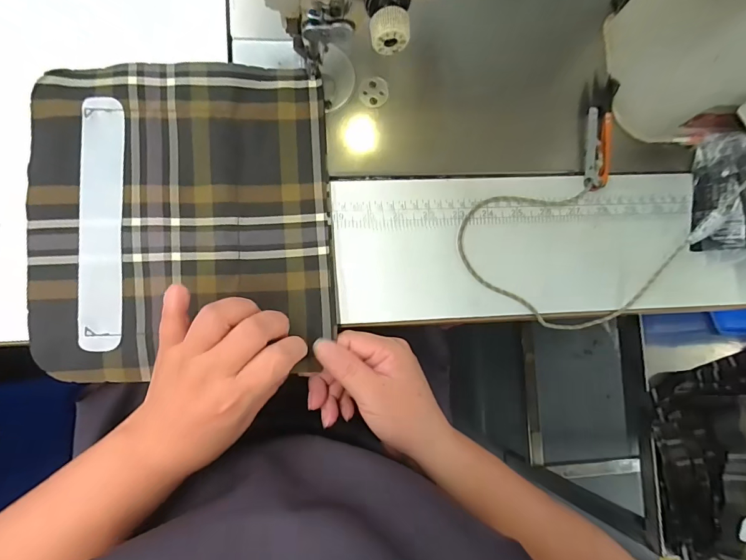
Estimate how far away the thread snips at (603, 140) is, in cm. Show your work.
Endpoints: (608, 75), (596, 189)
True size ~ 9.9 cm
Apparent size = sqrt((608 - 596)**2 + (189 - 75)**2) = 115 px
Focal length ~ 400 px
Depth = focal length * true size / apparent size = 400 * 9.9 / 115 = 34.4 cm
